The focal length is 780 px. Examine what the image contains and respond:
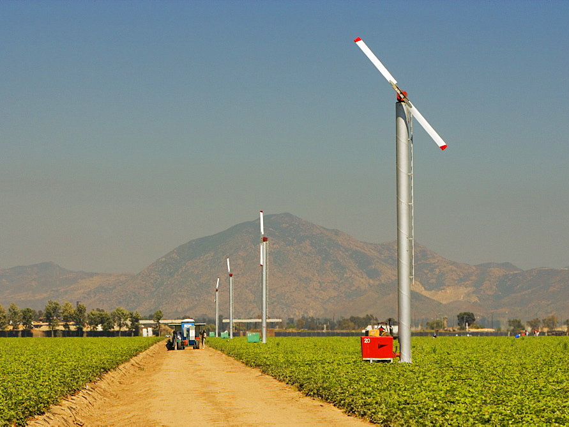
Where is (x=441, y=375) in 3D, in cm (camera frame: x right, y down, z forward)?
(653, 673, 3259)

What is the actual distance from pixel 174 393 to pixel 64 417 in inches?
367

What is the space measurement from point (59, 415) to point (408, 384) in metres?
12.6

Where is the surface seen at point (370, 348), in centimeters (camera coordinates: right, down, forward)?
(473, 741, 4301)

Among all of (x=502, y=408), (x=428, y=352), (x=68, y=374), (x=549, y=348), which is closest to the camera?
(x=502, y=408)

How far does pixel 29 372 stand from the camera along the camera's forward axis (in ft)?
119

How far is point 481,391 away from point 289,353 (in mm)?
29002

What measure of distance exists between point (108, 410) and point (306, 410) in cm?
933

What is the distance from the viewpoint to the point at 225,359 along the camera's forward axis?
233 feet

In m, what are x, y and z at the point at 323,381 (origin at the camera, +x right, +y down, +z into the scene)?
(1.66, 7.18, 33.46)

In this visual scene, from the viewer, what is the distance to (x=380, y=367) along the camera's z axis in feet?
122

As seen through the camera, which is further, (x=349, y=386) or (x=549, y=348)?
(x=549, y=348)

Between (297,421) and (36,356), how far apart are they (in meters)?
33.4

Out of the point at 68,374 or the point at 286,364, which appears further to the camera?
the point at 286,364

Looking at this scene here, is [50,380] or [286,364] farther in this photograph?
[286,364]

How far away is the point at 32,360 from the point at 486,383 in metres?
30.7

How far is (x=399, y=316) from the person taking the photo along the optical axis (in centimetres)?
4153

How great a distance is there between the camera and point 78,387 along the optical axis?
35.1 metres

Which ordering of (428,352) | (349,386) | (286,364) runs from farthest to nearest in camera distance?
(428,352), (286,364), (349,386)

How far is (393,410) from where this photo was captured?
24.1m

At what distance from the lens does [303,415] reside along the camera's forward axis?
2793 centimetres

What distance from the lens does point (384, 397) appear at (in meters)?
26.0

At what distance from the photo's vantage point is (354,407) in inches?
1077
